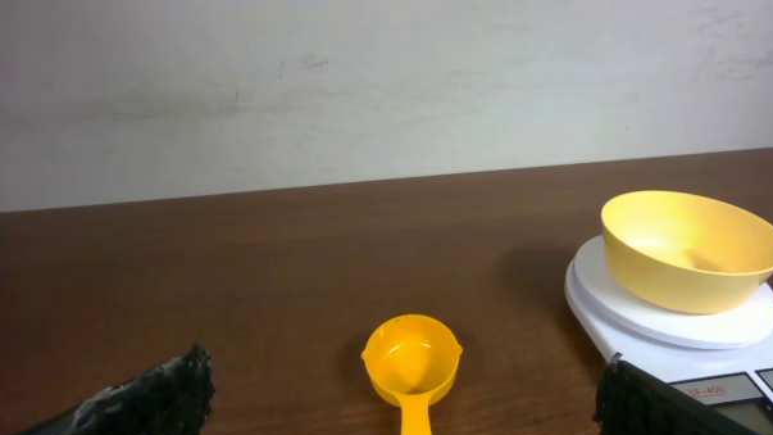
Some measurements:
If this photo were rotated 90 degrees clockwise, would the white scale @ column 736, row 357 end up nearer the bottom or top?
Bottom.
If you stood in front of the camera, facing it, which way, right or left, would you turn your head to look straight at the white scale @ column 736, row 357?
Left.
